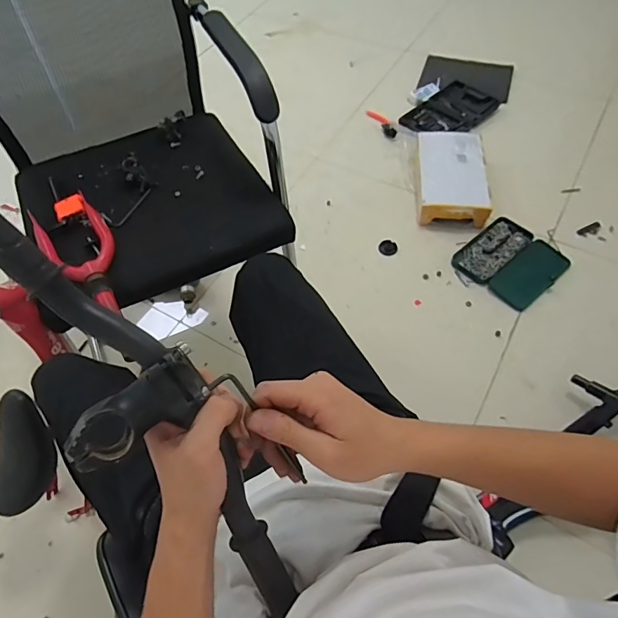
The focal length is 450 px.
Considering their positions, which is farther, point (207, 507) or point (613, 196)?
point (613, 196)

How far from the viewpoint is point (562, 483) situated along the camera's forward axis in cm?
36.7

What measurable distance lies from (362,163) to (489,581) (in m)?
1.51

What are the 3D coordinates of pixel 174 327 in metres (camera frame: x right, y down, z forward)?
(-0.385, 0.053, 1.232)

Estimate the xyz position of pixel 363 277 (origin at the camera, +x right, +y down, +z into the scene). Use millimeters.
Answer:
(150, -89, 1344)

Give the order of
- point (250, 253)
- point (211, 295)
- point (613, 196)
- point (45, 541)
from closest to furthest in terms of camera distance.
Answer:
1. point (250, 253)
2. point (45, 541)
3. point (211, 295)
4. point (613, 196)

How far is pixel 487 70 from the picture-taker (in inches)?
72.73

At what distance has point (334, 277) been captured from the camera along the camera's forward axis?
135.4 centimetres

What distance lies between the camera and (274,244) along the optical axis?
863 mm

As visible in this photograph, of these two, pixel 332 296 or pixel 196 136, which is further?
pixel 332 296

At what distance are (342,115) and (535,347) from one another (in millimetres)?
1137

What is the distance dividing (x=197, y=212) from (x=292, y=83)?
1.30 metres

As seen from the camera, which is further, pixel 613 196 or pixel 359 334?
pixel 613 196

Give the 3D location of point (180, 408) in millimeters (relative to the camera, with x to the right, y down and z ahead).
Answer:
(-87, 67, 291)

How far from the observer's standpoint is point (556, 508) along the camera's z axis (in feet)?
1.22

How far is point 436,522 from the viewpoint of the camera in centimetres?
41.1

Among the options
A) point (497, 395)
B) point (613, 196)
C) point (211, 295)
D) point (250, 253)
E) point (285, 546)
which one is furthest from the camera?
point (613, 196)

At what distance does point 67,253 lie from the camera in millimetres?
761

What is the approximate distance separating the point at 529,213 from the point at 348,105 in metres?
0.79

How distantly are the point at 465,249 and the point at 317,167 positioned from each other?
0.58 m

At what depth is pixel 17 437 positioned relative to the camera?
2.438 feet

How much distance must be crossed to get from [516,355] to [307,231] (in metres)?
0.69

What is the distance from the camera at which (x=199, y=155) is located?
94.0 centimetres
